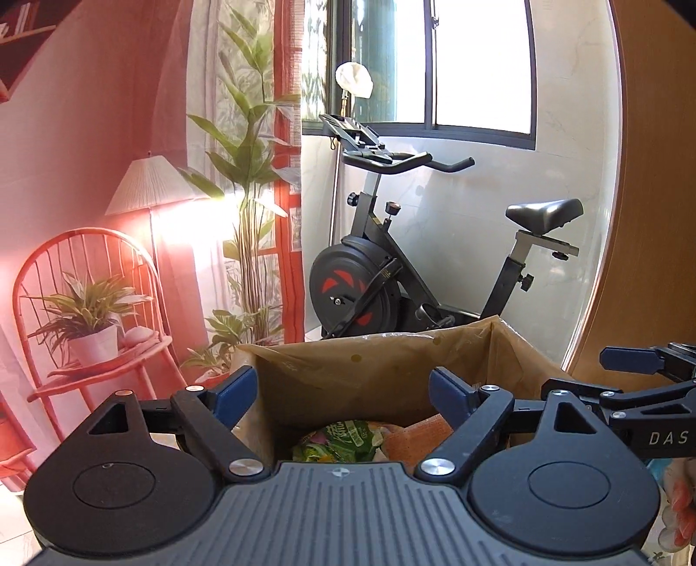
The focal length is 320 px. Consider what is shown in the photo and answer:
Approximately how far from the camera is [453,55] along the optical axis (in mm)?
1089

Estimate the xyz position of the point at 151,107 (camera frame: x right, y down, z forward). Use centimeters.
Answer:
(-43.4, -42.5, 55.7)

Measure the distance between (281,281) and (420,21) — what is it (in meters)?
1.37

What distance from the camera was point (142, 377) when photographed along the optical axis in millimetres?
736

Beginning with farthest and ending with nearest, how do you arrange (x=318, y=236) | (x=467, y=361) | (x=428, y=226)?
(x=318, y=236) → (x=428, y=226) → (x=467, y=361)

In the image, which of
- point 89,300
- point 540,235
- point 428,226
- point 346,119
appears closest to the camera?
point 89,300

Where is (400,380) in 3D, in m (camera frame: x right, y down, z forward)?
(0.063, 0.094, 0.342)

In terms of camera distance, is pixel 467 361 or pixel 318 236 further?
pixel 318 236

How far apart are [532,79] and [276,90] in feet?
3.09

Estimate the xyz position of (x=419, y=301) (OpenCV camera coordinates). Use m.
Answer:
(0.276, 0.026, 1.141)

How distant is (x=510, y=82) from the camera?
38.40 inches

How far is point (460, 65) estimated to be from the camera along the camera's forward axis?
3.581 feet

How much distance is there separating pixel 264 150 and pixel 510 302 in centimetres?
104.4

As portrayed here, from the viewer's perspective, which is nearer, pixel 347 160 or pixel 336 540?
pixel 336 540

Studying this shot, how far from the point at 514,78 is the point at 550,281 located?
2.705 feet

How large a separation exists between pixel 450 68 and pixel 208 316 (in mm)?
1393

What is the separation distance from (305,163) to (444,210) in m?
0.64

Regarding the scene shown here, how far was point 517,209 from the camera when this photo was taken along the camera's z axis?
80.2 cm

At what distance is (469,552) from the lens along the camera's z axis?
0.04 metres

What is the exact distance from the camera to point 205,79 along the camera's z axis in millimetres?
628

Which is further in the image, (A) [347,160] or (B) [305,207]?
(B) [305,207]

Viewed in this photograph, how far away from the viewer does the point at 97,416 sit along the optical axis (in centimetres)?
7.1

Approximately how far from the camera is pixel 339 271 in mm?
1325
